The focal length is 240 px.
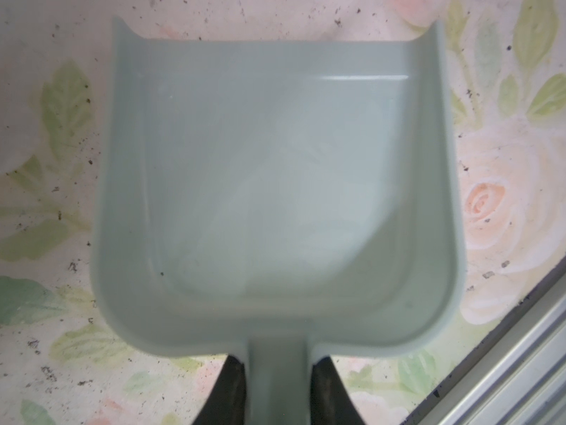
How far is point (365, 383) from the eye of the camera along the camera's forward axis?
0.607 feet

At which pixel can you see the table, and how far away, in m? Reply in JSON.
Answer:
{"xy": [21, 184], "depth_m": 0.139}

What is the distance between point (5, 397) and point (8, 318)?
5.2 centimetres

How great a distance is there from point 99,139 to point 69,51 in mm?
48

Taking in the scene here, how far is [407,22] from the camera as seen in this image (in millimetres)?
149

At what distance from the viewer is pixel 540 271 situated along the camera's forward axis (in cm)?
18.7

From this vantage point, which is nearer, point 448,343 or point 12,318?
point 12,318

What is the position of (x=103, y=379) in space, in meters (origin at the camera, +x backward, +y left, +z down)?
(-0.162, 0.122, 0.105)

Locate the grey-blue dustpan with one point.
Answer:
(278, 176)

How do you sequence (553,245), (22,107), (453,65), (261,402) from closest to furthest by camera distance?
1. (261,402)
2. (22,107)
3. (453,65)
4. (553,245)

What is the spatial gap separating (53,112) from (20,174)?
0.040 m

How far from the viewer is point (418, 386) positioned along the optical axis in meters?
0.191

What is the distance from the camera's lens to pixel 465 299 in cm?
18.4

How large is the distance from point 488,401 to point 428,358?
71mm

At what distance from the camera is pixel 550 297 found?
19.7 cm

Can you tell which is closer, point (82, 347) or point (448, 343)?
point (82, 347)

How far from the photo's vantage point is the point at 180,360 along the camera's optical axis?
0.548ft

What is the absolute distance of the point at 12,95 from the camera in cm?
13.2

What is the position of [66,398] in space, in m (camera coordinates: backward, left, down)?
(-0.162, 0.146, 0.116)
